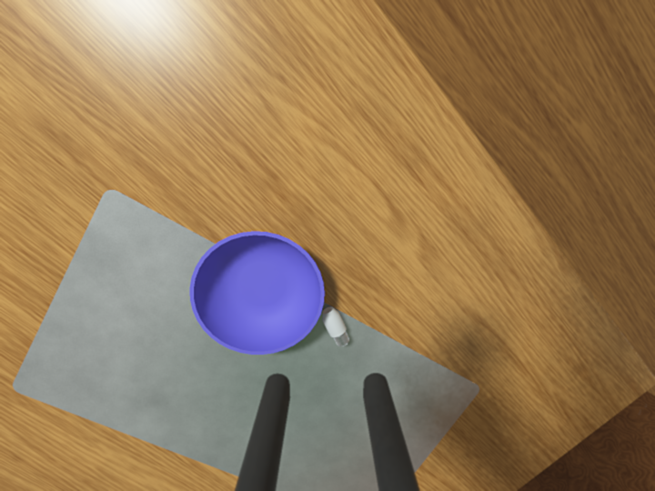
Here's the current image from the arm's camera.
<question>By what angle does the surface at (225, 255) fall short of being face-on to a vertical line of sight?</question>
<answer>45°</answer>
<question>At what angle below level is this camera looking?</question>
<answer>75°</answer>
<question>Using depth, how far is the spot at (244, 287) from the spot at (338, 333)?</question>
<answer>9.6 cm</answer>
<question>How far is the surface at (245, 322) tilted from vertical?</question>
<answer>52°</answer>
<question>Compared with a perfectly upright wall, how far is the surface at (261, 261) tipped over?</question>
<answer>90°</answer>
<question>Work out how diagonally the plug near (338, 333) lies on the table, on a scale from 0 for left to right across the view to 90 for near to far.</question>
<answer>66°</answer>
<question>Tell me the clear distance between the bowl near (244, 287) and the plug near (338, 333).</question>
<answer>1.4 cm</answer>
